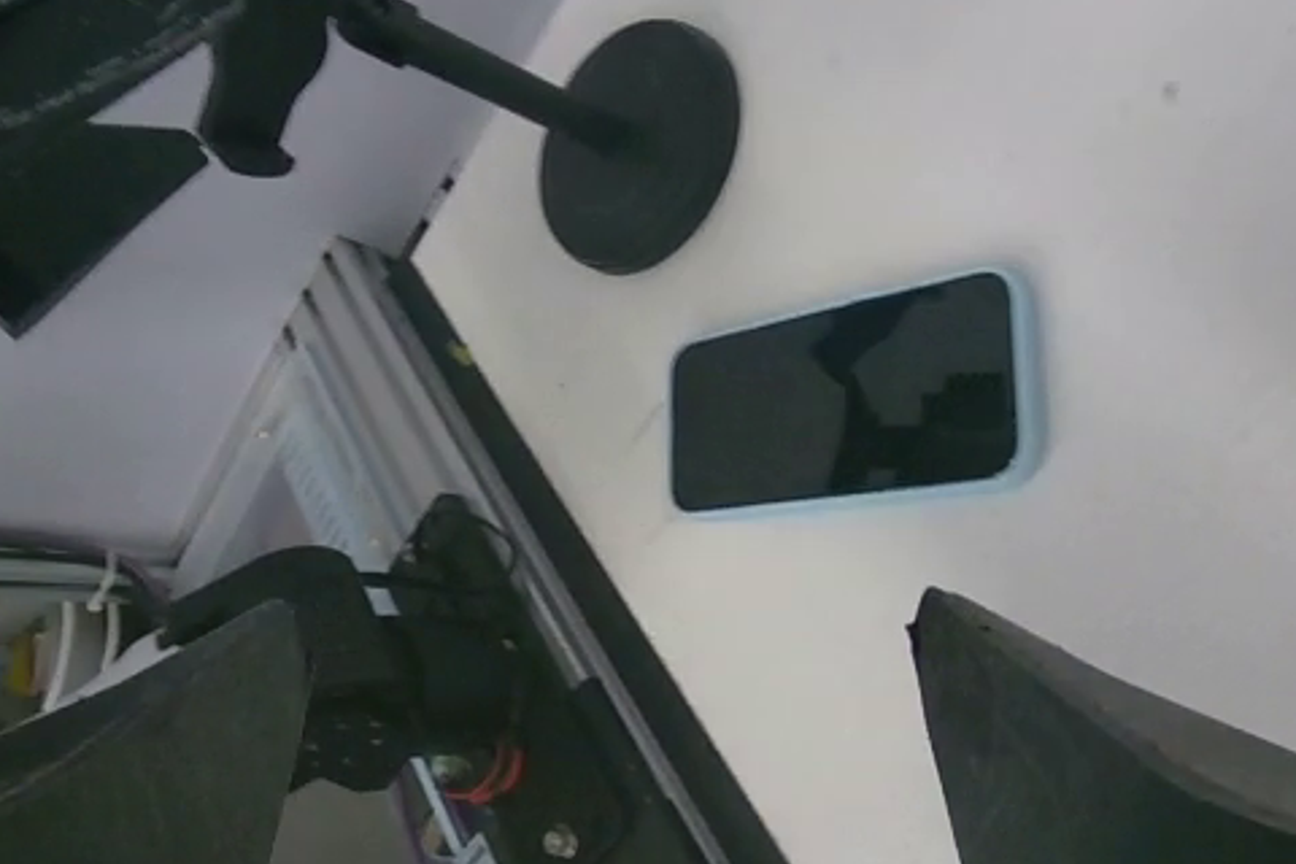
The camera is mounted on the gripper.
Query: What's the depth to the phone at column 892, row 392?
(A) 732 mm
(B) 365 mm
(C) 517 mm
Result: B
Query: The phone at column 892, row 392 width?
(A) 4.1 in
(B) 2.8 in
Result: B
